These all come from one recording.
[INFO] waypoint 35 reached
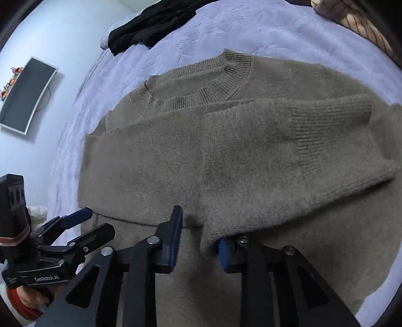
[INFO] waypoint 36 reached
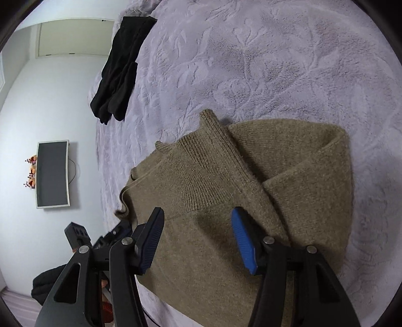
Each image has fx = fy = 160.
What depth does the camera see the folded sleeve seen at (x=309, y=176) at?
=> 0.074 metres
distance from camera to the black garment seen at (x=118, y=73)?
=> 0.382 metres
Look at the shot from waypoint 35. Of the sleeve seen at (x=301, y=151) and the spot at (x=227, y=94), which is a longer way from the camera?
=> the spot at (x=227, y=94)
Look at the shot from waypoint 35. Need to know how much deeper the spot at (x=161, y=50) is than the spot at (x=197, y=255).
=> 0.123 metres
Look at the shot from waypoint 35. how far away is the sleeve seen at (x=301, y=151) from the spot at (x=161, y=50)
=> 0.311 metres
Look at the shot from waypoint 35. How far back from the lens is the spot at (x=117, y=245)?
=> 0.161 metres
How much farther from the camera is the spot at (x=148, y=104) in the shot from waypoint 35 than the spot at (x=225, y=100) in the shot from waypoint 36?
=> 0.056 metres
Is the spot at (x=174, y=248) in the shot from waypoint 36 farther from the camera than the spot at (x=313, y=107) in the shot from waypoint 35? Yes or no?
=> yes
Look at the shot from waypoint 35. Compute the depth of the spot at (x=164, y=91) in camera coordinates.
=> 0.181 metres
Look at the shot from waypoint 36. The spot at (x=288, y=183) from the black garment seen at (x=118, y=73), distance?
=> 0.549 metres
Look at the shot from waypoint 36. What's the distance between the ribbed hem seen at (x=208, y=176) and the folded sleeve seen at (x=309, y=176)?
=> 0.084 metres
